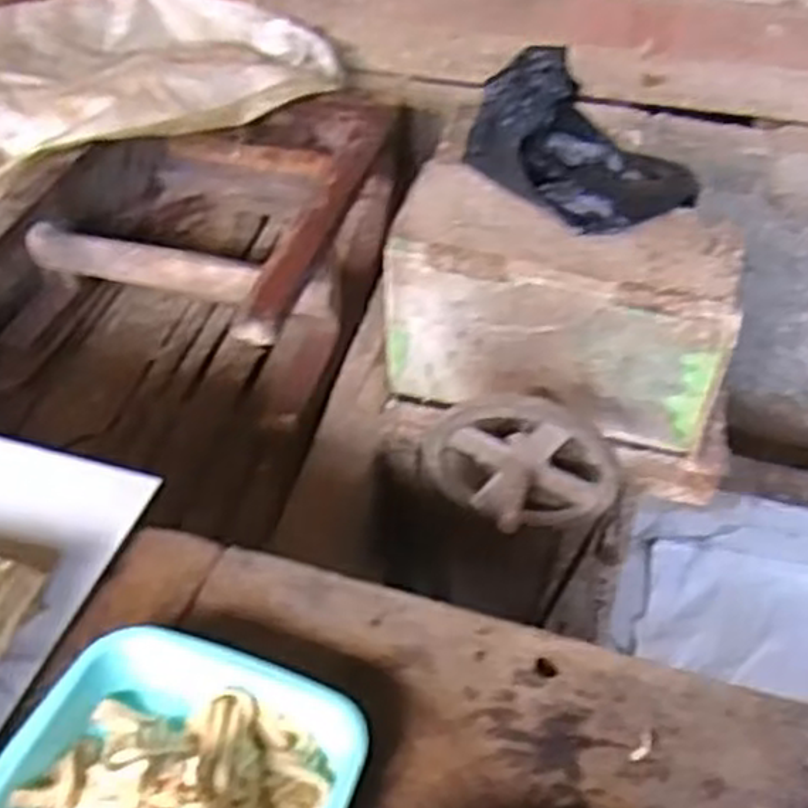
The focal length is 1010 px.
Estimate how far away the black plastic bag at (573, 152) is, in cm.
103.4
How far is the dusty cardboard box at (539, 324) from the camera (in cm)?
109.4
